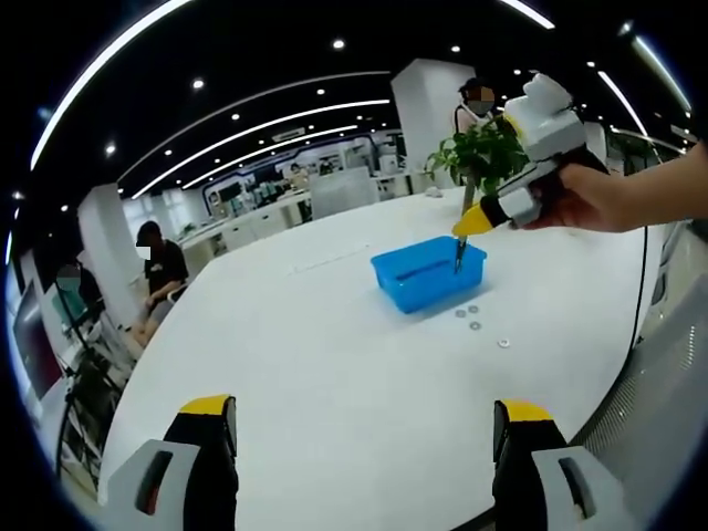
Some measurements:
The estimated depth of point (211,152) from the camera is 3.63 metres.
The depth of point (242,233) is 2.40 metres.
The distance from point (335,233) to point (211,152) is 5.08 metres.
Weighing point (395,120) against point (335,233) for camera distance, the nearer is point (335,233).
